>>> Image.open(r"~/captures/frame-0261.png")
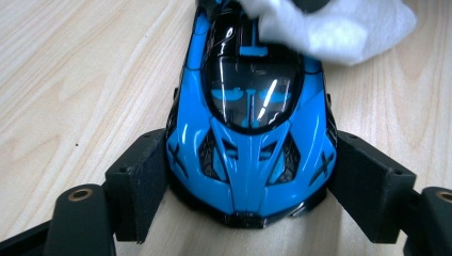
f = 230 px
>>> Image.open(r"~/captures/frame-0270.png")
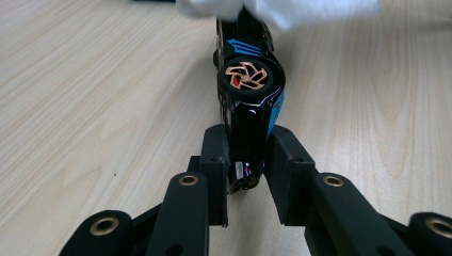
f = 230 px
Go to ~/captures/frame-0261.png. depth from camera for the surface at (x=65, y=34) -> 6.0 inches.
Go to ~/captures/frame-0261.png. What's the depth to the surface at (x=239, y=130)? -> 3.2 inches.
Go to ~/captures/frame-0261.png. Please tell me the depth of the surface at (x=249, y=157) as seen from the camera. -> 3.1 inches.
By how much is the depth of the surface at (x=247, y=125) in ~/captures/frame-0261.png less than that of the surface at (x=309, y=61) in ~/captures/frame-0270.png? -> 4.5 inches.
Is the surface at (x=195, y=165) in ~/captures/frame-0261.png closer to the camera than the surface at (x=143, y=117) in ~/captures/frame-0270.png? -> Yes.
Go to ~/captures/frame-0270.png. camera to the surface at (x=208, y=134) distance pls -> 3.6 inches.
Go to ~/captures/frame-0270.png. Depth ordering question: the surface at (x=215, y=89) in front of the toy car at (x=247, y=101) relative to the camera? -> No.
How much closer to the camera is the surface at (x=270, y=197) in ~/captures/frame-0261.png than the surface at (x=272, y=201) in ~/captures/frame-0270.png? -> 2.1 inches.
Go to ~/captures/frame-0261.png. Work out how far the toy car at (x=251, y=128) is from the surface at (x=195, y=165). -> 0.9 inches.
